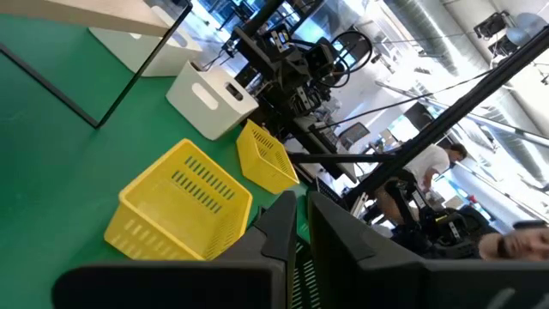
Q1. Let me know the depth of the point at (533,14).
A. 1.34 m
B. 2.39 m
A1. B. 2.39 m

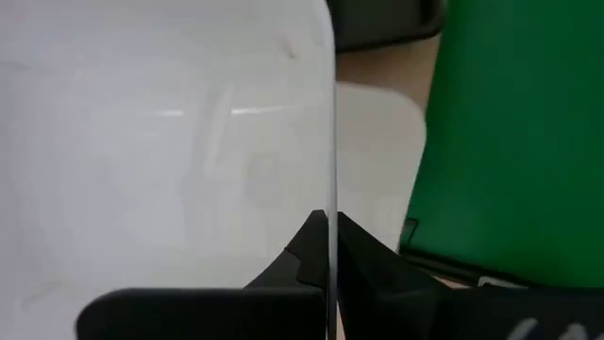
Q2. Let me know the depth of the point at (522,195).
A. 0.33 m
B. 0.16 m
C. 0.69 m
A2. A. 0.33 m

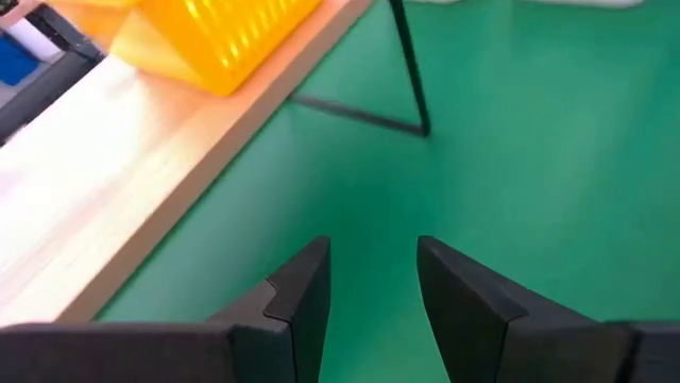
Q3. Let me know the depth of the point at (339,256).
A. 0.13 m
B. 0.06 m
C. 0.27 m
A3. C. 0.27 m

